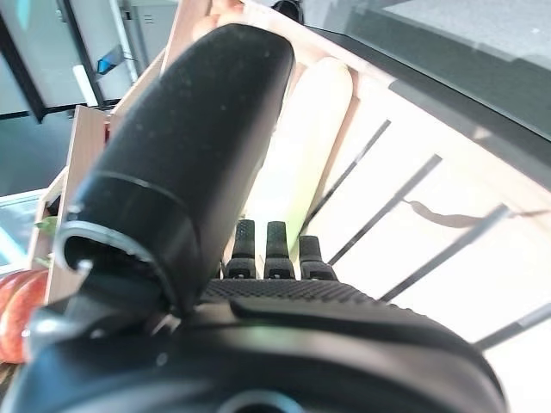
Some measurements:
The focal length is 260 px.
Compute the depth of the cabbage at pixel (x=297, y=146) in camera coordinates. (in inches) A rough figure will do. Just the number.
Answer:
13
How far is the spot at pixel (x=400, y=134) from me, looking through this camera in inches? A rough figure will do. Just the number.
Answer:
11
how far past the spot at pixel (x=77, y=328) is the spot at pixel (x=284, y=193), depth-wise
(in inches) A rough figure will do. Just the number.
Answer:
12
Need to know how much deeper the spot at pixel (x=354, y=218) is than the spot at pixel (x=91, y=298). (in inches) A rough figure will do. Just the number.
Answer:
11
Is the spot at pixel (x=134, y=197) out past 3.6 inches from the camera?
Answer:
no
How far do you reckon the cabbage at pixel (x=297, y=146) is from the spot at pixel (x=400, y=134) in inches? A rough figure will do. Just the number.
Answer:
4
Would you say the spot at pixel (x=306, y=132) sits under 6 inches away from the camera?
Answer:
no
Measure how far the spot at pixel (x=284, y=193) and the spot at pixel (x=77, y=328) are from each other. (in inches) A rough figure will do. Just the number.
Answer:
12
